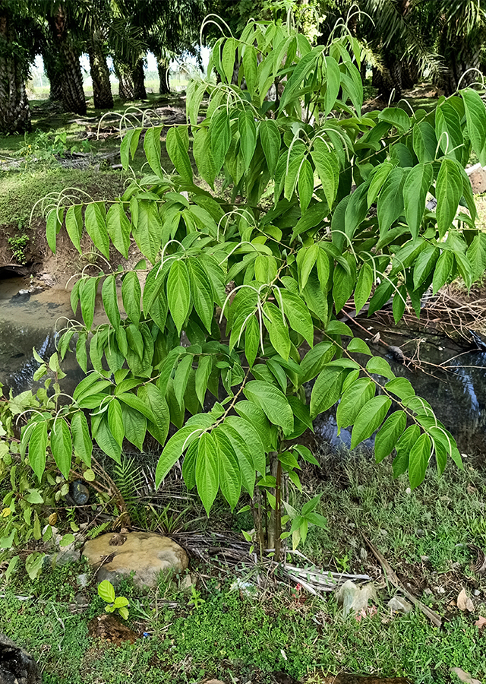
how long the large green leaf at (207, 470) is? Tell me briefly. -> 0.14 m.
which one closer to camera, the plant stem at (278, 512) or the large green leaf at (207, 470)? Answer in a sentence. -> The large green leaf is closer to the camera.
